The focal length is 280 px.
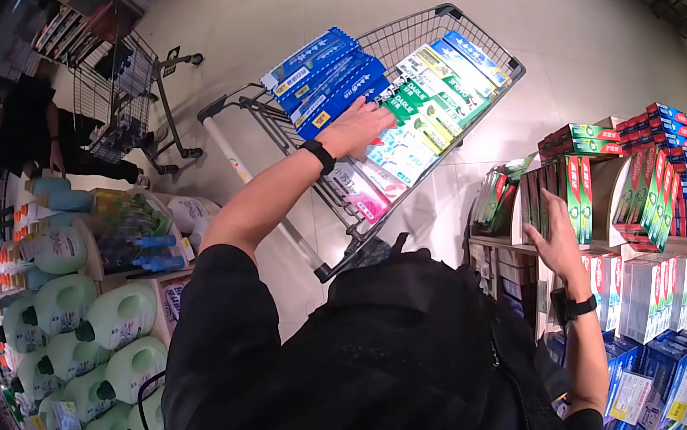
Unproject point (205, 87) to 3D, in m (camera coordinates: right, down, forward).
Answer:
(-1.000, -0.908, 1.699)

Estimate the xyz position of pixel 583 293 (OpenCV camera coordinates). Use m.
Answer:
(0.390, 0.124, 0.328)

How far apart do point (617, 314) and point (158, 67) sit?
238.0 centimetres

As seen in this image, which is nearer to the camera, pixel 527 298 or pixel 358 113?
pixel 358 113

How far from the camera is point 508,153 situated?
1.542 meters

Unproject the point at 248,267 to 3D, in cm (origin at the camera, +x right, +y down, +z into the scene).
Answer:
(-10.7, 5.7, 30.2)

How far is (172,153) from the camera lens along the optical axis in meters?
1.723

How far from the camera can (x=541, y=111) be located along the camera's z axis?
1.463m

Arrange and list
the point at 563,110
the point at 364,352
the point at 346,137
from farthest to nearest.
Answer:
the point at 563,110 > the point at 346,137 > the point at 364,352

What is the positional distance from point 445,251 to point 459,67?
100.6 cm

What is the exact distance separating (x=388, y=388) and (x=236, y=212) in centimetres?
26.9

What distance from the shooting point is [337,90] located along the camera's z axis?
57.0 cm

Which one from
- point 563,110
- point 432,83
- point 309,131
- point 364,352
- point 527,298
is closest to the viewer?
point 364,352

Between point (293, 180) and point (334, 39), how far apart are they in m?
0.438

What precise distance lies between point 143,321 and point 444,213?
4.851 ft

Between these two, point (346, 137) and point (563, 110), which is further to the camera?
point (563, 110)

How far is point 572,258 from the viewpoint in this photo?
0.359 m

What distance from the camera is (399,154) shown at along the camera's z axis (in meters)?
0.577

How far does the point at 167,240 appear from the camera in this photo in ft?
3.111

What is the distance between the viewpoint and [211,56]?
170.7 cm

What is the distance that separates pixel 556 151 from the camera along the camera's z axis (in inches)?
28.18

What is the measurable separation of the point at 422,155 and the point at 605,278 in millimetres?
597

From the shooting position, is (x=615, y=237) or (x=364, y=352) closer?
(x=364, y=352)
